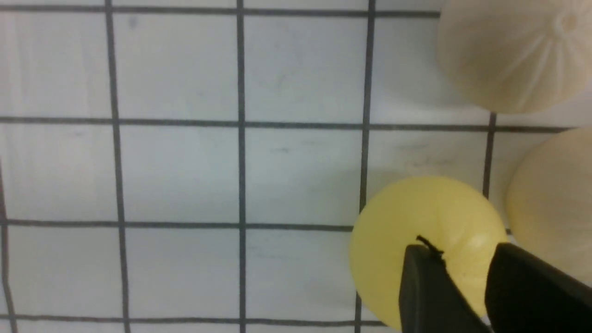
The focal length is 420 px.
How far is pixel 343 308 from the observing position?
172 mm

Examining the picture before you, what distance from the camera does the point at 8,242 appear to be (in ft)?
0.552

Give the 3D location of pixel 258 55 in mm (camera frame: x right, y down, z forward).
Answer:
(-15, -44, 156)

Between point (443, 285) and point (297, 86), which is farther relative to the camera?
point (297, 86)

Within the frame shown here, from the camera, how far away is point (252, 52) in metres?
0.156

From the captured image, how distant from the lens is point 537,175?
0.469ft

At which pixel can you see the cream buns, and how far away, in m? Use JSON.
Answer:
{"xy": [508, 56], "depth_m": 0.122}

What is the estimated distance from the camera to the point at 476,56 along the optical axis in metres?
0.127

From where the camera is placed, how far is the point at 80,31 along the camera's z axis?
6.10 inches

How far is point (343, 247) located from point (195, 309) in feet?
0.216

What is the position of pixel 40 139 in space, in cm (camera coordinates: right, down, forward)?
(-9.9, -1.2, 16.2)

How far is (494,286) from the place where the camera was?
10.7cm

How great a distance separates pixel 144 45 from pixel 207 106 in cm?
3.2

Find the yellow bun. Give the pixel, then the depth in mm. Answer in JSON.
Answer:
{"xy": [416, 218], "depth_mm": 131}

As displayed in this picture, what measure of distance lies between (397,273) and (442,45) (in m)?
0.077

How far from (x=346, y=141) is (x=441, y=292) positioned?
80 mm

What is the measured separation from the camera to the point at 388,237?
133 millimetres

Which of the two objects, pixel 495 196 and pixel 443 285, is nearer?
pixel 443 285
